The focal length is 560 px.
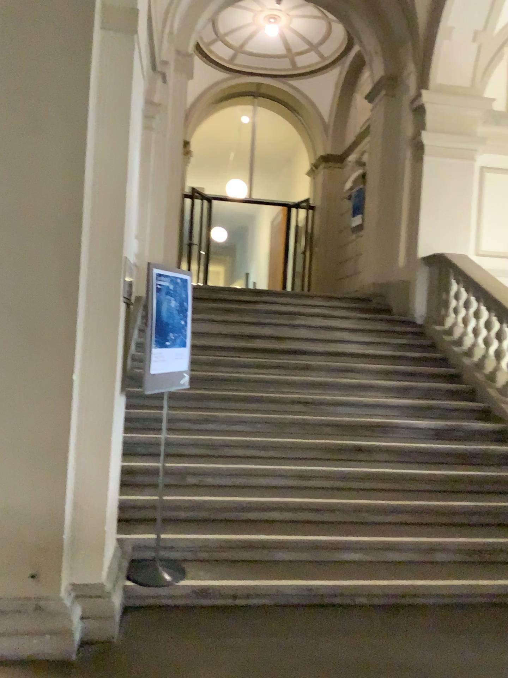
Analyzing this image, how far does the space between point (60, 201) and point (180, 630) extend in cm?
228

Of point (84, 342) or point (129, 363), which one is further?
point (129, 363)

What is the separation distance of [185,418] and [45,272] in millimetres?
2298

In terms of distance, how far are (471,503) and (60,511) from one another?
9.77 feet

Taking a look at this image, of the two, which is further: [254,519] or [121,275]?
[254,519]

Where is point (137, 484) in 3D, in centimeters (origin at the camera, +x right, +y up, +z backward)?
(-81, -107, -394)

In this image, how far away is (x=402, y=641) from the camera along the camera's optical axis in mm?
2965

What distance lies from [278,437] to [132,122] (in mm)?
2748

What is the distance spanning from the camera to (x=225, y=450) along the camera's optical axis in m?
4.44

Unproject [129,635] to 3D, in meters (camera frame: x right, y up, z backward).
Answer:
(-0.63, -1.56, -2.89)

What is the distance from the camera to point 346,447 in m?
4.68

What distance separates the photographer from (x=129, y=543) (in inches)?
140

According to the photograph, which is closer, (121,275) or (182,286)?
(121,275)

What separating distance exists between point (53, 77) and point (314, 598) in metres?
3.16

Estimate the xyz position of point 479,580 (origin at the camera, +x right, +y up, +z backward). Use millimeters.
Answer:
(1421, -1560, -3533)

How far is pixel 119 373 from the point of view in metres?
3.07

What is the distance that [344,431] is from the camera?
4883 mm

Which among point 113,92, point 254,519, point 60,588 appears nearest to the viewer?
point 60,588

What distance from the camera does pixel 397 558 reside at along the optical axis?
3668 mm

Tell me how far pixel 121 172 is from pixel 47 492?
166 centimetres

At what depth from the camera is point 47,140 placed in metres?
2.72

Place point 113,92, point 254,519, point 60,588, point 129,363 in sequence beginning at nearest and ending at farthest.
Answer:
point 60,588, point 113,92, point 129,363, point 254,519

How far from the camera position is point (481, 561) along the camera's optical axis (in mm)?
3695
